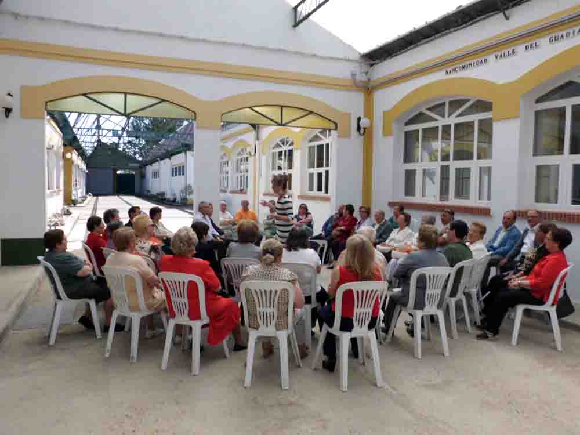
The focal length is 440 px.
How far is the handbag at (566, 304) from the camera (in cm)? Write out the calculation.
Edges: (565, 288), (565, 317)
Physical size: about 29.4 cm
Apparent size = 317 - 288 = 29 px
Distance = focal length * physical size / apparent size = 440 * 29.4 / 29 = 446.1 cm
